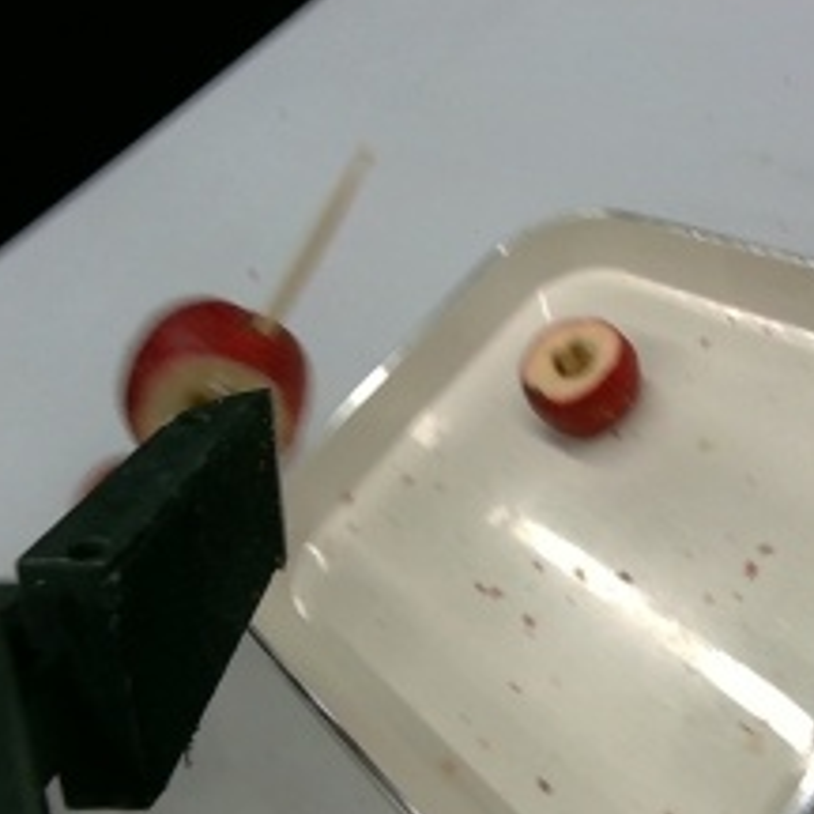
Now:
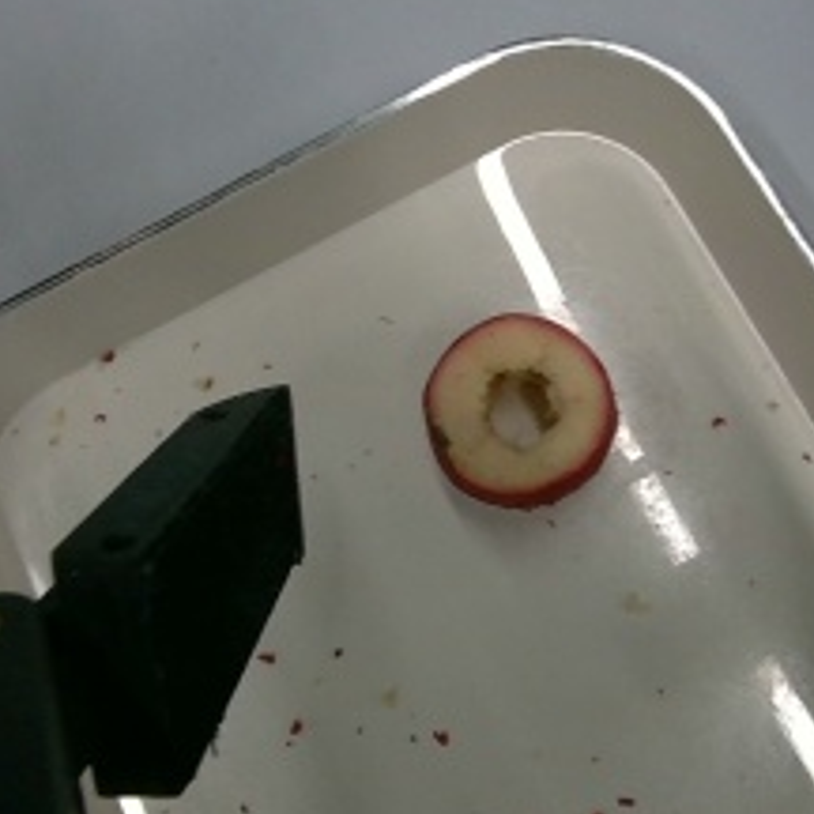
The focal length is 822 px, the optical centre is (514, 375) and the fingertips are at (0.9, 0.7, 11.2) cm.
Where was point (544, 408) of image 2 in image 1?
[584, 355]
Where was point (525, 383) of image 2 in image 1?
[571, 350]
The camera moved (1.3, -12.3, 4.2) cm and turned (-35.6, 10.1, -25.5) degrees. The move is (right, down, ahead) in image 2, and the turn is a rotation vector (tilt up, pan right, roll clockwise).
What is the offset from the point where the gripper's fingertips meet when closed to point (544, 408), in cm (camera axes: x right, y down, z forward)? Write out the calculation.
In image 1: (584, 355)
Lens distortion: small
With the camera's turn undone = (584, 355) rotated by (35.6, -10.1, 25.5) degrees = (574, -216)
Disparity in y = -216 - 408 = -624 px
Pixels from centre = -216 - 375 = -591 px
Depth = (focal length * move down - pixels from centre * move ahead) / disparity = (822 * (-12.3) - (-591) * 4.2) / (-624) = (-10110.6 - (-2482.2)) / (-624) = -7628.4 / (-624) = 12.2 cm
Right of the camera = (x - centre x) * depth / focal length = (544 - 514) * 12.2 / 822 = 0.4 cm
Down from the camera = (y - centre y) * depth / focal length = (408 - 375) * 12.2 / 822 = 0.5 cm
Offset = (right, down, depth) - fingertips = (0.4, 0.5, 12.2) - (0.9, 0.7, 11.2) = (-0.5, -0.2, 1.0) cm
Between the fingers? maybe
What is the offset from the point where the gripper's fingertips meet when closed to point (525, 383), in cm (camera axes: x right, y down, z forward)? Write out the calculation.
In image 1: (571, 350)
Lens distortion: small
With the camera's turn undone = (571, 350) rotated by (35.6, -10.1, 25.5) degrees = (563, -231)
Disparity in y = -231 - 383 = -614 px
Pixels from centre = -231 - 375 = -606 px
Depth = (focal length * move down - pixels from centre * move ahead) / disparity = (822 * (-12.3) - (-606) * 4.2) / (-614) = (-10110.6 - (-2545.2)) / (-614) = -7565.4 / (-614) = 12.3 cm
Right of the camera = (x - centre x) * depth / focal length = (525 - 514) * 12.3 / 822 = 0.2 cm
Down from the camera = (y - centre y) * depth / focal length = (383 - 375) * 12.3 / 822 = 0.1 cm
Offset = (right, down, depth) - fingertips = (0.2, 0.1, 12.3) - (0.9, 0.7, 11.2) = (-0.7, -0.6, 1.1) cm
Between the fingers? maybe
